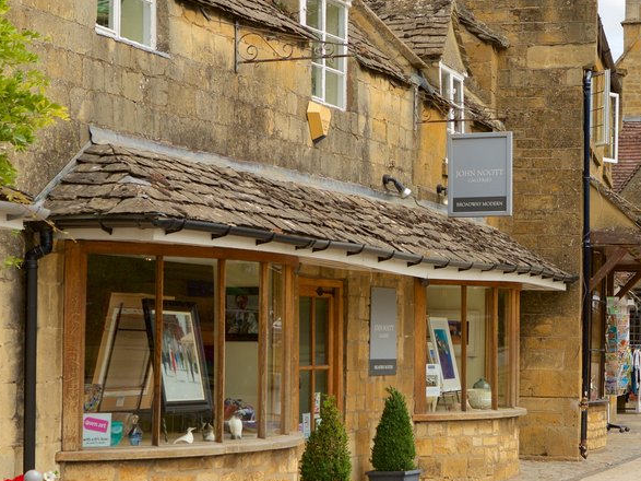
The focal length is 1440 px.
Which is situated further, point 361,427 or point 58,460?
point 361,427

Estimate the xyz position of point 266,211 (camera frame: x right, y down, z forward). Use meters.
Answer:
(-0.42, -0.23, 11.31)

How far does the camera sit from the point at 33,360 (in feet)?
32.2

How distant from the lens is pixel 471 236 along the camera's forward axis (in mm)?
17232

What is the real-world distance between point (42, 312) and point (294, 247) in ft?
6.92

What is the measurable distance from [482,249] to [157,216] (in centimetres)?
779

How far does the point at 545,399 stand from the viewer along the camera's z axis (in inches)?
774

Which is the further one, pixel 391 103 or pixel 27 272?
pixel 391 103

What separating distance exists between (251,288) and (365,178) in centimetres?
407

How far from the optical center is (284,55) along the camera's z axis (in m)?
13.5

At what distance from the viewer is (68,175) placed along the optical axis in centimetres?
1028

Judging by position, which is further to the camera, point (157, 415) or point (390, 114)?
point (390, 114)

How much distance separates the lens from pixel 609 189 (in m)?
22.7

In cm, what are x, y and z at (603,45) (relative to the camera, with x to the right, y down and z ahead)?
(423, -292, 2134)

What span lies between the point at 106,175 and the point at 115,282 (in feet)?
2.76

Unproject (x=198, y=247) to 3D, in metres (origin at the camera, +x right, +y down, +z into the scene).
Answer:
(-0.91, 0.05, 10.84)

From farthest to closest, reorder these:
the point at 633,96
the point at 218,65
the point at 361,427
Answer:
the point at 633,96 > the point at 361,427 > the point at 218,65

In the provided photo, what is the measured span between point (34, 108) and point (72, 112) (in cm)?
191

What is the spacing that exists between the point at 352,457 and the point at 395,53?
4806 mm

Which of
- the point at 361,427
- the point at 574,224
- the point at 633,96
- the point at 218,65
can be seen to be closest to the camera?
the point at 218,65

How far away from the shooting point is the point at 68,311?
33.8ft

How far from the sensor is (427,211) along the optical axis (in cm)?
1689

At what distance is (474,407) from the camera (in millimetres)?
17163
